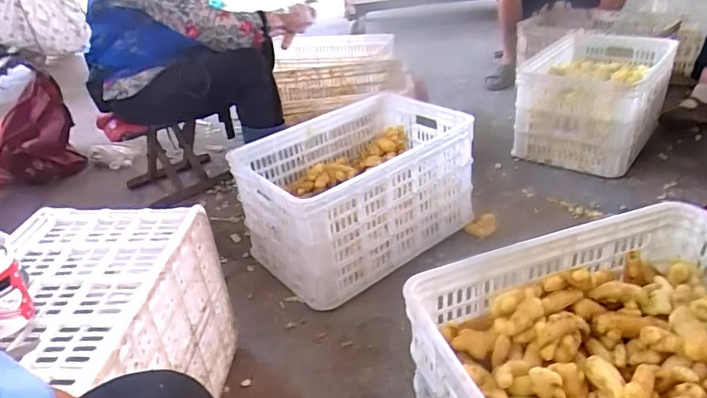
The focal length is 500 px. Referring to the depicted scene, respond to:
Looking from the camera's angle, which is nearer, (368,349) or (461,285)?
(461,285)

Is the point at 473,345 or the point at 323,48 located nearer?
the point at 473,345

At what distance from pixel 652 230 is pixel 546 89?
2.691 ft

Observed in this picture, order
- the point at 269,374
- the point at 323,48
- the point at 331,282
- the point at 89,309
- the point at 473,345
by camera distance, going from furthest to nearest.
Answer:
1. the point at 323,48
2. the point at 331,282
3. the point at 269,374
4. the point at 473,345
5. the point at 89,309

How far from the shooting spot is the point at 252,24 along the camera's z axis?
1.297 m

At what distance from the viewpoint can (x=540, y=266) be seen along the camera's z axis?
2.685ft

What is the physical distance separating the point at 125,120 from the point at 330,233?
784 millimetres

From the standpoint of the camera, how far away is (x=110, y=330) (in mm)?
632

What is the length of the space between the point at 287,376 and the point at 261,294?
0.833 ft

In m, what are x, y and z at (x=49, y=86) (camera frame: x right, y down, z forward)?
(-1.096, -0.406, 1.807)

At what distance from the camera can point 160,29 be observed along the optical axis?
1235 millimetres

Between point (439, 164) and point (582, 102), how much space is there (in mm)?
652

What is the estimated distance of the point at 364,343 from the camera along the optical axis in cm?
102.8

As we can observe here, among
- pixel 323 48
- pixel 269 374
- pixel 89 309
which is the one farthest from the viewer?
pixel 323 48

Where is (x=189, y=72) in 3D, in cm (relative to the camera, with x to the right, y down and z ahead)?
(-41.6, -31.9, 126.7)

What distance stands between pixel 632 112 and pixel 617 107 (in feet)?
0.135

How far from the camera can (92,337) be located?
0.626 metres

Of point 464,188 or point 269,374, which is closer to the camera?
point 269,374

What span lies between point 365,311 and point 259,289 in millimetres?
269

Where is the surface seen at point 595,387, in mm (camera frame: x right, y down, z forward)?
(326, 253, 674)

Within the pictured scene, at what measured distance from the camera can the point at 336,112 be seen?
1364 millimetres

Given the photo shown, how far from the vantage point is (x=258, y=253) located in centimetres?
127.2

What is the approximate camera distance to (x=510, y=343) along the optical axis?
0.732 m
